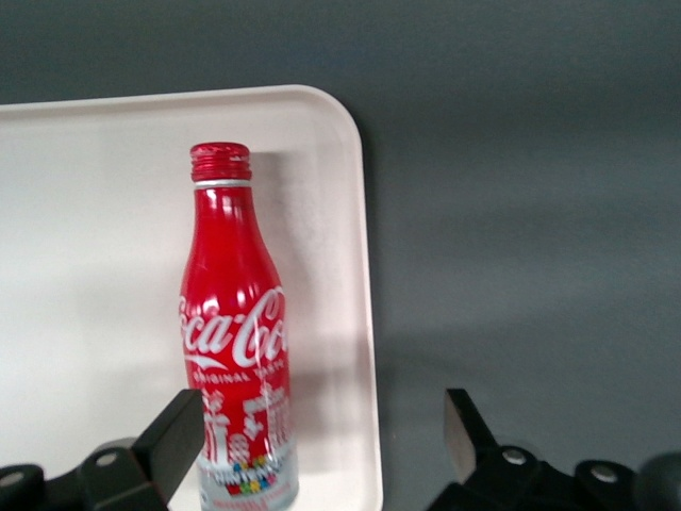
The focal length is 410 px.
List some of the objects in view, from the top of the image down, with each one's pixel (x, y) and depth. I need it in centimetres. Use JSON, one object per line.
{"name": "white tray", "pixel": [97, 205], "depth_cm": 23.4}
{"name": "red Coca-Cola bottle", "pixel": [232, 306], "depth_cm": 18.6}

